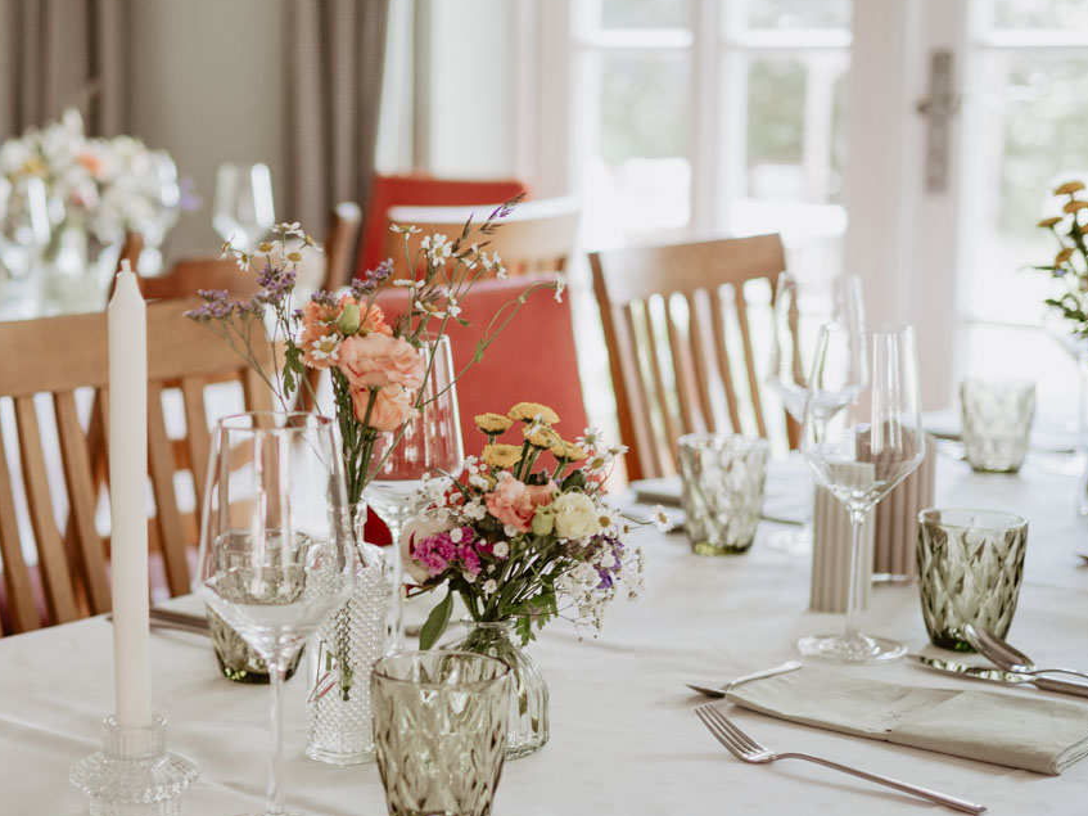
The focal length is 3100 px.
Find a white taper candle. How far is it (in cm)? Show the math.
Location: (129, 499)
Endpoints: (123, 269), (132, 724)
Apparent size = √((132 - 123)² + (724 - 269)²) = 455 px
Actual size ≈ 20.7 cm
Depth = focal length × actual size / apparent size = 3100 × 20.7 / 455 = 141.0 cm
